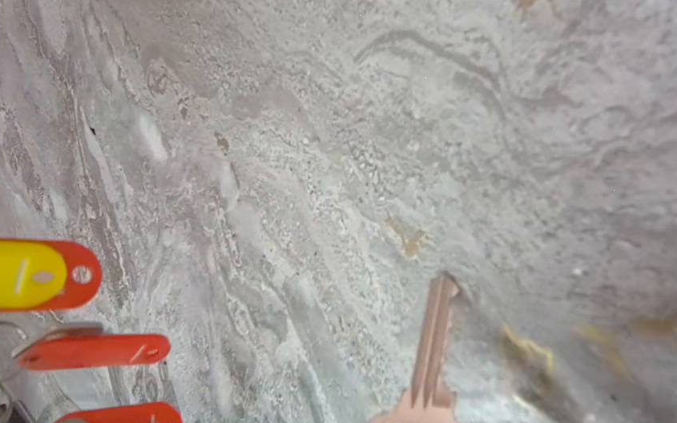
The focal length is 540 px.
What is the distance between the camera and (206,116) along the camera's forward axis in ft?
0.72

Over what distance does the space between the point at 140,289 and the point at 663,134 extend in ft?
0.81

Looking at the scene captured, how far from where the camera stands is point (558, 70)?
10.9cm

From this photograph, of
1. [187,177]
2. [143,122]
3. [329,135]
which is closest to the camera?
[329,135]

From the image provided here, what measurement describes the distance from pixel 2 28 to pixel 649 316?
516 millimetres

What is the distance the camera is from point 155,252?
0.27 metres

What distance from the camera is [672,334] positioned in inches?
3.81

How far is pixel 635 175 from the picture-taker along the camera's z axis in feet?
0.33

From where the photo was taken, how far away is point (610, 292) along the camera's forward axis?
104mm

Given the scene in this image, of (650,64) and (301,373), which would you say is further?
(301,373)

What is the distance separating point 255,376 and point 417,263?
0.09 m

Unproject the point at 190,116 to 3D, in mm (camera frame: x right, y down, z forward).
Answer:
(-61, -37, 229)

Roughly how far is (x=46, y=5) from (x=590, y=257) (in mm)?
382

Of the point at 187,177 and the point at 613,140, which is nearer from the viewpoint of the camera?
the point at 613,140

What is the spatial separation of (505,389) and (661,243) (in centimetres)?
4.8

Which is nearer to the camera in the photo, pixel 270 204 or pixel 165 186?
pixel 270 204

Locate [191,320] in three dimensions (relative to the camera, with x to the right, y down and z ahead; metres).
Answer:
(-0.063, 0.044, 0.240)

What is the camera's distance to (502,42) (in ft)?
0.39

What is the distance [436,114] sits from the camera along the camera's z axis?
13.3cm

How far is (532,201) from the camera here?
116 mm

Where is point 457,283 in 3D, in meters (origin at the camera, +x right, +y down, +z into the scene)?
(0.030, 0.016, 0.132)

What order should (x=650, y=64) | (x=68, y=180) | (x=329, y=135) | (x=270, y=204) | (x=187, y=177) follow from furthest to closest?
(x=68, y=180), (x=187, y=177), (x=270, y=204), (x=329, y=135), (x=650, y=64)

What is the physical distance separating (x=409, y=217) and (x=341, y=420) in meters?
0.07
